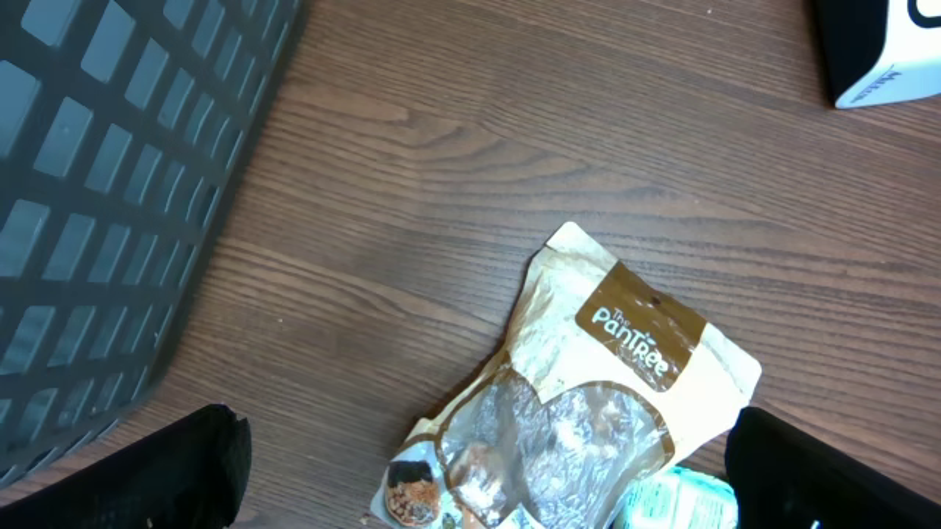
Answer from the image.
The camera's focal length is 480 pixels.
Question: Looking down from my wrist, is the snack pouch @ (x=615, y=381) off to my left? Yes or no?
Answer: No.

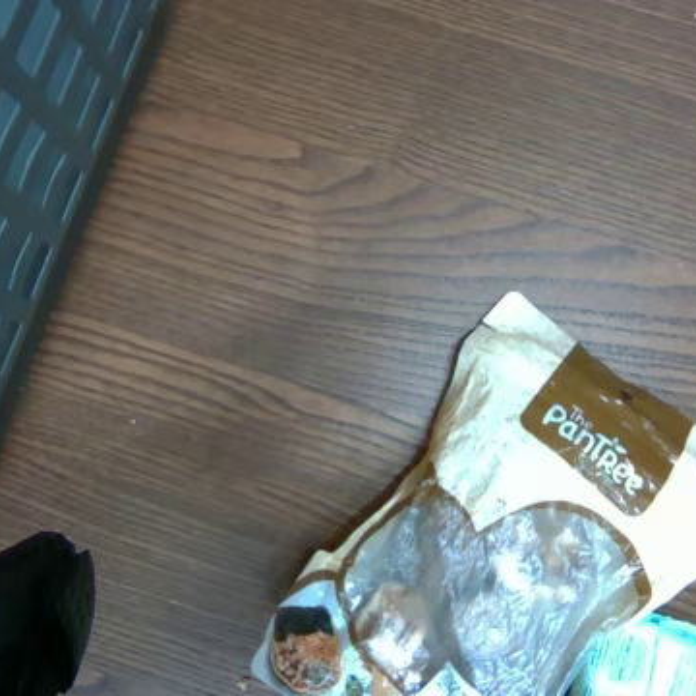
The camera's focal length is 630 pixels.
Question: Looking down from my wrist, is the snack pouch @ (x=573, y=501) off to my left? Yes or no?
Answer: No.

